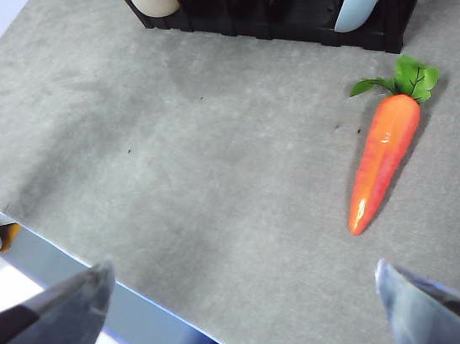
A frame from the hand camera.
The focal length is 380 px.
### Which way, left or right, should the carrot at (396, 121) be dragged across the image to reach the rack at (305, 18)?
Left

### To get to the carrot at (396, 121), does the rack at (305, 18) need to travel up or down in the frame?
Down

